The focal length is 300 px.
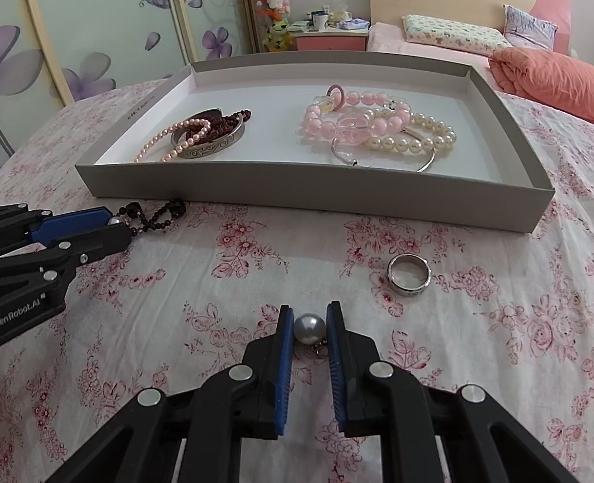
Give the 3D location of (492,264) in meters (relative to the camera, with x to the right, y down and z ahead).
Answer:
(0.101, 0.012, 0.132)

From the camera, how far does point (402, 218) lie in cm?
15.8

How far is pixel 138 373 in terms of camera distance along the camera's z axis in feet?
0.387

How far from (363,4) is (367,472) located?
7.350ft

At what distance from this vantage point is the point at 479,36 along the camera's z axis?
114.9cm

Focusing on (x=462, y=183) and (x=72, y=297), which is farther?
(x=72, y=297)

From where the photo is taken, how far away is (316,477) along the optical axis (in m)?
0.086

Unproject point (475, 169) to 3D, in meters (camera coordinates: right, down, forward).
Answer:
(0.122, -0.050, 0.177)

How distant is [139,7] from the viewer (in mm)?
881

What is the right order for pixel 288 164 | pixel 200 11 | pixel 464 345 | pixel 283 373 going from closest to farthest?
1. pixel 283 373
2. pixel 464 345
3. pixel 288 164
4. pixel 200 11

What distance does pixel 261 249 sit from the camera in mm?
156

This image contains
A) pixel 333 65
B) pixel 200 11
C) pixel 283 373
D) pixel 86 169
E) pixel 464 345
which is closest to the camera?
pixel 283 373

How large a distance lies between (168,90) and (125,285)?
23.3cm

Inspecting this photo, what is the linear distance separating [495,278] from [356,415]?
0.108 meters

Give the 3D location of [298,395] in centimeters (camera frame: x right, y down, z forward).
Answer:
(0.0, 6.1, 10.8)

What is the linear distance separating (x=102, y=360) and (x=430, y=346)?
0.518 ft

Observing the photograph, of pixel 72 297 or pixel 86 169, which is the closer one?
pixel 72 297

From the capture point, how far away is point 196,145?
213mm

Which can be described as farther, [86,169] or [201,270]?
[86,169]

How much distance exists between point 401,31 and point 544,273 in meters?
1.882

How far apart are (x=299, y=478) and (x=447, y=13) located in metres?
2.217

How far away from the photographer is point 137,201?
197 millimetres

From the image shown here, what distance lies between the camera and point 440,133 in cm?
19.4
